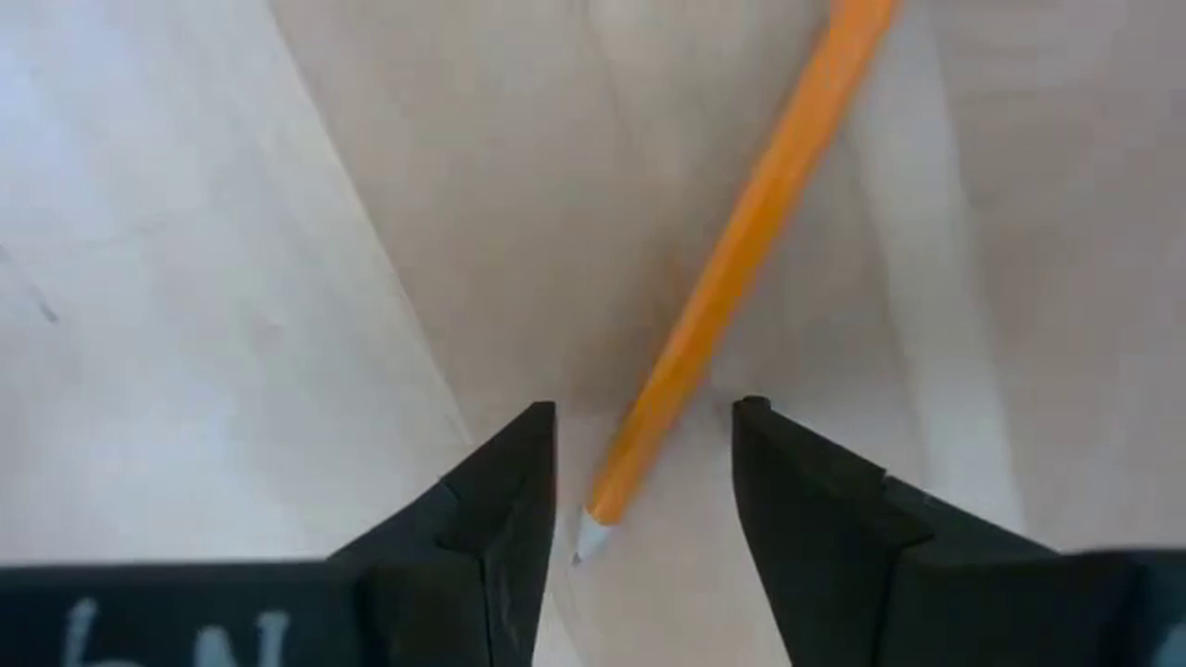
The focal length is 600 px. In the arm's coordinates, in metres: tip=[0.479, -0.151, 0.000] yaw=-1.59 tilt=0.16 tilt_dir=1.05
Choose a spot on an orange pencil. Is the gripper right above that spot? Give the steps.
Orange pencil: pixel (744, 278)
Going straight down, the gripper lands at: (656, 422)
Offset right in the picture ~ 0.014 m
Offset up in the picture ~ 0.028 m
Picture right, in the arm's axes = (cos(yaw), sin(yaw)) = (cos(-1.59), sin(-1.59)) = (-0.019, -1.000)
Picture up, in the arm's axes = (-sin(yaw), cos(yaw)) = (1.000, -0.019)
Move = offset right * picture right + offset up * picture up = 0.014 * (-0.019, -1.000) + 0.028 * (1.000, -0.019) = (0.028, -0.015) m
Target = tip + move = (0.479, -0.151) + (0.028, -0.015) = (0.507, -0.166) m
Length of the move = sqrt(0.028**2 + (-0.015)**2) = 0.032 m
Lined up (within 0.02 m)? 0.032 >= 0.02, so no
